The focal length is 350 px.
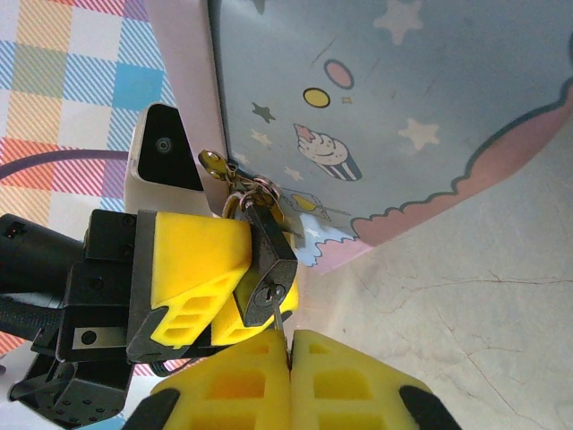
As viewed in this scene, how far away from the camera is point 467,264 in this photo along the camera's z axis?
16.9 centimetres

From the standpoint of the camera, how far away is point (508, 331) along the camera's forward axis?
5.61 inches

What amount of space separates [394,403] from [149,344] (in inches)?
4.38

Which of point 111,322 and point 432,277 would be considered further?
point 432,277

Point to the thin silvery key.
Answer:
(278, 319)

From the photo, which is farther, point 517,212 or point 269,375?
point 517,212

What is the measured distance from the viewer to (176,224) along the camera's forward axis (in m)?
0.124

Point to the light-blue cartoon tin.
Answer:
(394, 117)

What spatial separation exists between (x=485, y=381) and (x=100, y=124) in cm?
72.3

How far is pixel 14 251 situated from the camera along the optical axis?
0.646 feet

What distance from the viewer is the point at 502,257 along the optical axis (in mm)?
150

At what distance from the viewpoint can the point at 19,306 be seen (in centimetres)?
20.4

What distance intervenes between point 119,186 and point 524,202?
0.682 meters

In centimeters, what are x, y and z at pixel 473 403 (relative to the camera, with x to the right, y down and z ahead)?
(8.5, 8.4, 15.6)

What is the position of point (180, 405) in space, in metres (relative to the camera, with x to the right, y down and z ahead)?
(-0.017, 0.032, 0.059)

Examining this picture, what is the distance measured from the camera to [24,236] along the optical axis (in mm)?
204

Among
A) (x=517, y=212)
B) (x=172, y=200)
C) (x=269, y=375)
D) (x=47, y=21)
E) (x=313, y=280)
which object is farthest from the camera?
(x=47, y=21)

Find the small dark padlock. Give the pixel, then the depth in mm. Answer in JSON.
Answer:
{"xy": [267, 270], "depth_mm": 117}

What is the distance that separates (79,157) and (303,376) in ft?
2.391

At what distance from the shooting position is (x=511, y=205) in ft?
0.487
